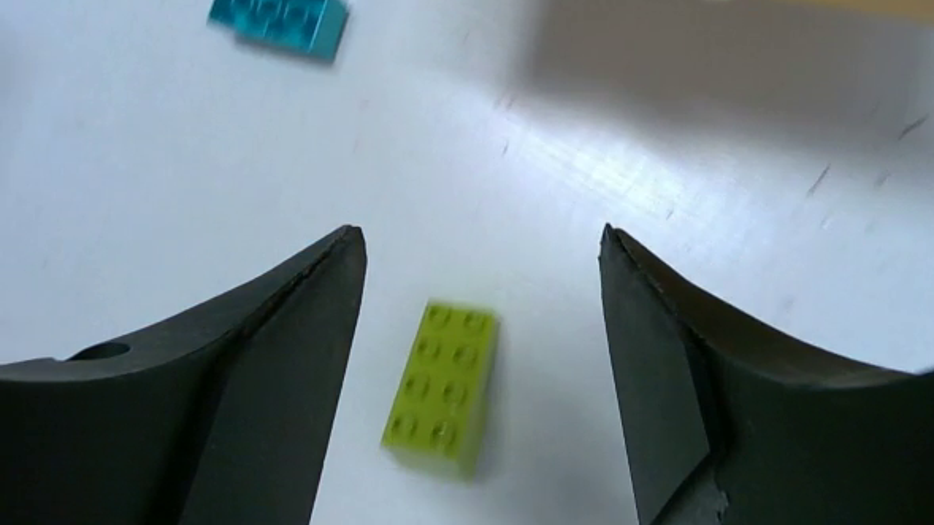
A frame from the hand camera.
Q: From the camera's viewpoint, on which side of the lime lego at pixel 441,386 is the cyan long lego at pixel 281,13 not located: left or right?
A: right
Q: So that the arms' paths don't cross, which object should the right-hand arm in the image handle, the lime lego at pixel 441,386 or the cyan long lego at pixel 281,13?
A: the lime lego
